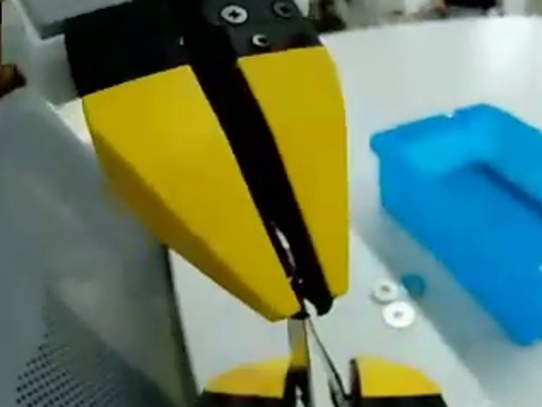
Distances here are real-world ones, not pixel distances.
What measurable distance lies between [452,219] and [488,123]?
132 mm

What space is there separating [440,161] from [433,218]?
8.9cm

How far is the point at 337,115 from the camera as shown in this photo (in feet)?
0.229

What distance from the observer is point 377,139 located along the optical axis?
0.233 meters

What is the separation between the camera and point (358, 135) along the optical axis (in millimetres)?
353

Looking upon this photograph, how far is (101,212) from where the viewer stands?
24.4cm

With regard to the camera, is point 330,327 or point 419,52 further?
point 419,52

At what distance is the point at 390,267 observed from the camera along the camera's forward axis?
21.5 centimetres

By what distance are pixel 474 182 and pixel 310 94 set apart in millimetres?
239

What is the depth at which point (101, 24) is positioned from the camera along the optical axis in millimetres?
64

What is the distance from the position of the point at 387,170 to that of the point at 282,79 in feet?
0.588

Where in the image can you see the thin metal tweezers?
[301, 346]

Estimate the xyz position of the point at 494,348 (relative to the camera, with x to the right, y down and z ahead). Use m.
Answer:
(0.114, 0.079, 0.153)

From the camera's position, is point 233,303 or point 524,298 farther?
point 233,303

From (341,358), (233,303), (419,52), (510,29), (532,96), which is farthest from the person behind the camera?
(510,29)

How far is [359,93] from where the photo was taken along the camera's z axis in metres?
0.440

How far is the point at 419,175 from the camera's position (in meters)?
0.196

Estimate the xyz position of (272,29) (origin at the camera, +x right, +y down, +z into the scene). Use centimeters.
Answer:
(0.0, -3.8, 7.4)

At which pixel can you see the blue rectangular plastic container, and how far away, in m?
(512, 202), 0.228 m
